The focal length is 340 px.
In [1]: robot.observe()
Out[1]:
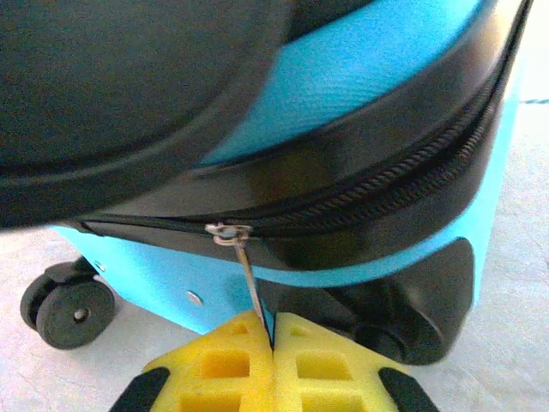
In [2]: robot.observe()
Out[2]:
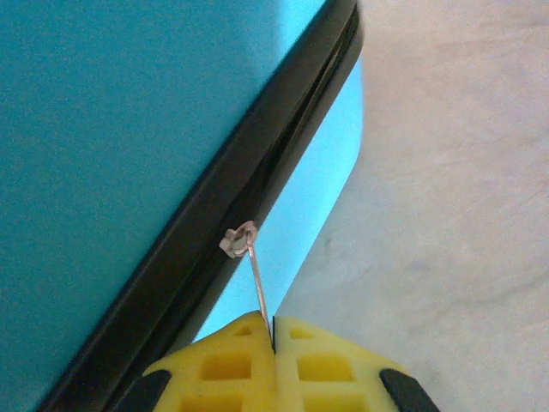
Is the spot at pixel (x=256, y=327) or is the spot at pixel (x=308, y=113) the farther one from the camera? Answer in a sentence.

The spot at pixel (x=308, y=113) is deeper.

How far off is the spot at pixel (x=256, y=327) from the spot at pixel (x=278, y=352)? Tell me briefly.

Looks like 0.5 inches.

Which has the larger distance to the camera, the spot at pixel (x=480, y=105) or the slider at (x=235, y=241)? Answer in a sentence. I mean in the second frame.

My answer is the spot at pixel (x=480, y=105).

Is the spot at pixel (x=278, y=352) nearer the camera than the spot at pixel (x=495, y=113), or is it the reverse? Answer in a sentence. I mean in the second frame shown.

It looks like the spot at pixel (x=278, y=352) is nearer.

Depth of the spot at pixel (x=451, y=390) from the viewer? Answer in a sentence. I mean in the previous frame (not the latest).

That's 7.7 inches.

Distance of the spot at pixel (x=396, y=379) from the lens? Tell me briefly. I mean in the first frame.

Approximately 2.4 inches.

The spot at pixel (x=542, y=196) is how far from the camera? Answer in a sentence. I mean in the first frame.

I'd say 11.2 inches.

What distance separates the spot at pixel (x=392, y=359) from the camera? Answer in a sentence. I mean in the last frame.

Its depth is about 6.5 inches.

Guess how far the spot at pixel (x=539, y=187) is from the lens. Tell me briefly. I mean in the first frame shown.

Looks like 11.4 inches.

